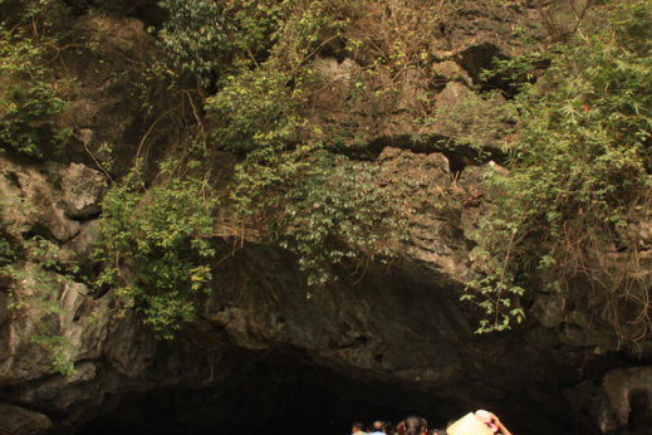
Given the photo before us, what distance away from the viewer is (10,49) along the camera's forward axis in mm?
11288

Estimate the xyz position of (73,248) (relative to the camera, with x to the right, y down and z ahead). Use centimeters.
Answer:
(-415, 52, 1097)

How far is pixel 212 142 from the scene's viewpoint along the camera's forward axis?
11921mm

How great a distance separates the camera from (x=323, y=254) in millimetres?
10356

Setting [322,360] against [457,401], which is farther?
[457,401]

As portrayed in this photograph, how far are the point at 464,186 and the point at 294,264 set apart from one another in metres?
3.11

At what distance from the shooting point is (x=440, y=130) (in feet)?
35.0

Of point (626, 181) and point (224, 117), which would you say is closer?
point (626, 181)

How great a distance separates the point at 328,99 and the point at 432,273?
11.8ft

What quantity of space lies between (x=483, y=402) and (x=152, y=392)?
737 centimetres

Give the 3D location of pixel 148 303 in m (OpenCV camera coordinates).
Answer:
(-3.03, 1.48, 11.32)

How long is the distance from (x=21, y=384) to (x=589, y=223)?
901 centimetres

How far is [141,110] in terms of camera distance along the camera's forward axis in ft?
40.2

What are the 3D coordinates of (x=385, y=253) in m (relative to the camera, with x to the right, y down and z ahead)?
(0.92, 0.56, 10.17)

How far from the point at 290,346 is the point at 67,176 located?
4.97 m

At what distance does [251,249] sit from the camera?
11.3 meters

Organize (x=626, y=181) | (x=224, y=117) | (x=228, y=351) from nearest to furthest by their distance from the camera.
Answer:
1. (x=626, y=181)
2. (x=224, y=117)
3. (x=228, y=351)

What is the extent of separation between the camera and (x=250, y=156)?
10.9 metres

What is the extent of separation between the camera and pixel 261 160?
36.8 ft

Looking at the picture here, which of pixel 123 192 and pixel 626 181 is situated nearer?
pixel 626 181

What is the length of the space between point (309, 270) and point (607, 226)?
469 cm

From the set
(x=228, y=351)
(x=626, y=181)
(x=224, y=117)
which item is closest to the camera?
(x=626, y=181)

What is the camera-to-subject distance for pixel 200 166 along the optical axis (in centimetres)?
1163
